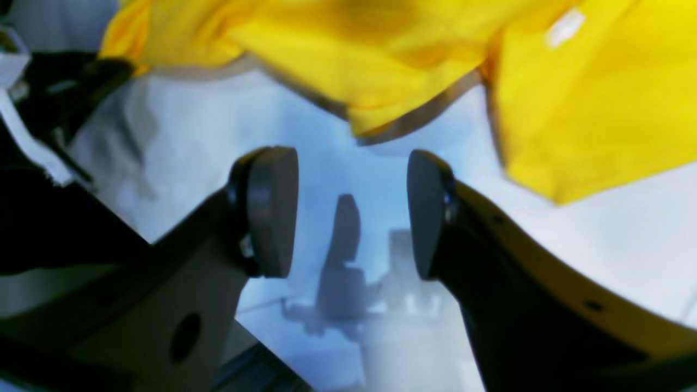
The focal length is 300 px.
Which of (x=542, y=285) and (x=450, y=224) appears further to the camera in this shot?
(x=450, y=224)

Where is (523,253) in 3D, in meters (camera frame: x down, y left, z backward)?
(0.013, -0.038, -0.065)

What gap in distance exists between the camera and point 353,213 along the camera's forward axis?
0.21 metres

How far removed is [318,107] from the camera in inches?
8.47

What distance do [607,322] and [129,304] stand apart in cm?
8.0

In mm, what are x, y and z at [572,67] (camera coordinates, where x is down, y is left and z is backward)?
(-67, -116, -154)

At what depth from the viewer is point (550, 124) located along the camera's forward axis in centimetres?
15.8

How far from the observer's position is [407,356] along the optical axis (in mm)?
199

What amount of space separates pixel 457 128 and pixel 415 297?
11.0cm

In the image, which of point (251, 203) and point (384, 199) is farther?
point (384, 199)

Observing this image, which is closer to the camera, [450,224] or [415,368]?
[450,224]

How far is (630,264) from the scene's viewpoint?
0.495 feet

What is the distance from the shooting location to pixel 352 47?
0.634 ft

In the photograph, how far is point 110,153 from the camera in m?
0.32

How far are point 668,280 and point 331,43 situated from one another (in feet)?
0.75

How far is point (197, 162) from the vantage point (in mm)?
265

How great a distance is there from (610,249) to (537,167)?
0.06 meters

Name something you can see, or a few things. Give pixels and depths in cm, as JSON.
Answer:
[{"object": "small white tag", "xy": [566, 25], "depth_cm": 15.2}]
